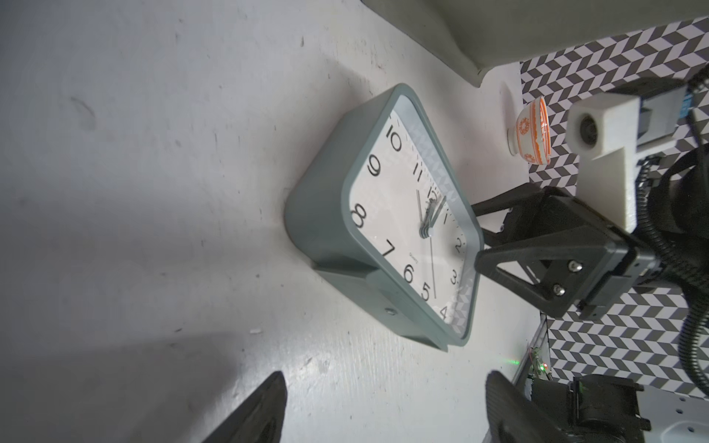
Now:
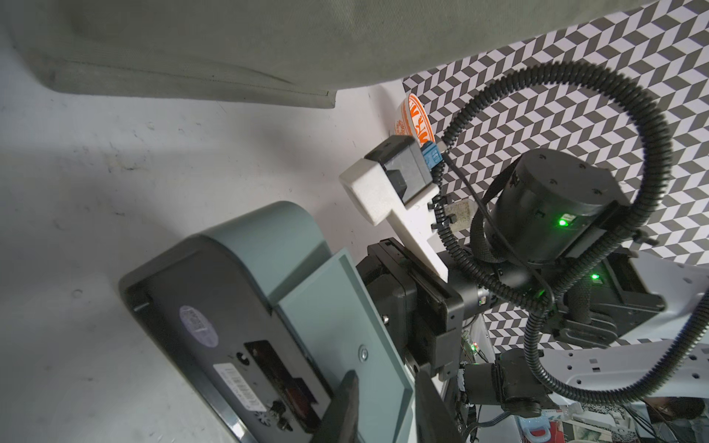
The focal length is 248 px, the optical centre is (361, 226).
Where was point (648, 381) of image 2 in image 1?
moved
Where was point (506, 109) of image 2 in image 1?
hidden
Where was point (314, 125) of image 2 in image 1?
[465, 96]
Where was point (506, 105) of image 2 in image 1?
hidden
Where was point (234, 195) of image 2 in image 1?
hidden
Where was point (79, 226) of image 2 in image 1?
[356, 89]
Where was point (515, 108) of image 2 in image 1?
hidden
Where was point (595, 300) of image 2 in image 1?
out of view
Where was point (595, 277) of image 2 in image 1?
out of view
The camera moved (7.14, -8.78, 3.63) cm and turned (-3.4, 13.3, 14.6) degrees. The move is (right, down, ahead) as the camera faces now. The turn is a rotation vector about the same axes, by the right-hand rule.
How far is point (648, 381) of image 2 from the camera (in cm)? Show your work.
In image 1: it moved, so can't triangulate
Depth by eye ≈ 15.6 cm
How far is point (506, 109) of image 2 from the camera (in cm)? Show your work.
In image 1: hidden, so can't triangulate
Depth by eye ≈ 59.9 cm
